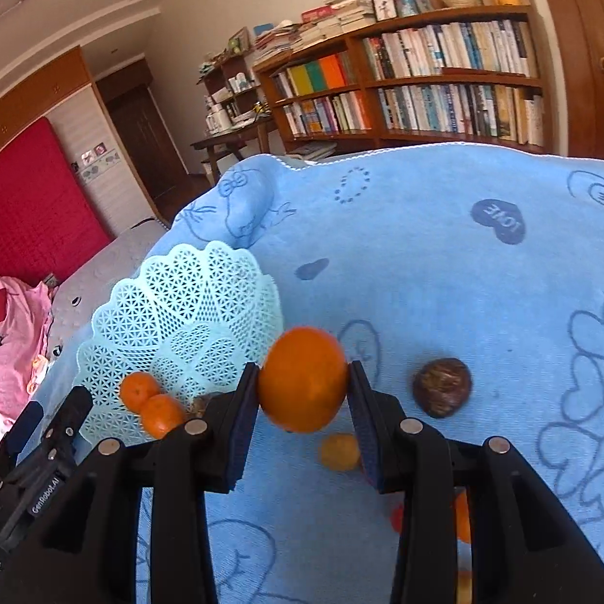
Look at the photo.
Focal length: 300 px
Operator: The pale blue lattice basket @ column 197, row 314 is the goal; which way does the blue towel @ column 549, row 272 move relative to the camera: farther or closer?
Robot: farther
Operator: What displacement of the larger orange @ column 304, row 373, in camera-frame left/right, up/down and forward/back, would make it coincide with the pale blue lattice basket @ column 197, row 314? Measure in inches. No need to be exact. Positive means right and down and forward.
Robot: (-4, 0, 8)
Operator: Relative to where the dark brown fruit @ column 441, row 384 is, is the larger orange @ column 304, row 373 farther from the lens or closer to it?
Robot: closer
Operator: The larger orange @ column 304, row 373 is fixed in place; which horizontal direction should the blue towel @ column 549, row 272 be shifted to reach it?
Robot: left
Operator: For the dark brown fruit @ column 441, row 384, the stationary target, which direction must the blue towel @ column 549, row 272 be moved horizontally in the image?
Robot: left
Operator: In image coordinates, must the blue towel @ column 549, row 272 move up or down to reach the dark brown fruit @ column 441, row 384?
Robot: down
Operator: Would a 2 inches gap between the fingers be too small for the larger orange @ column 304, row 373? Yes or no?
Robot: No.
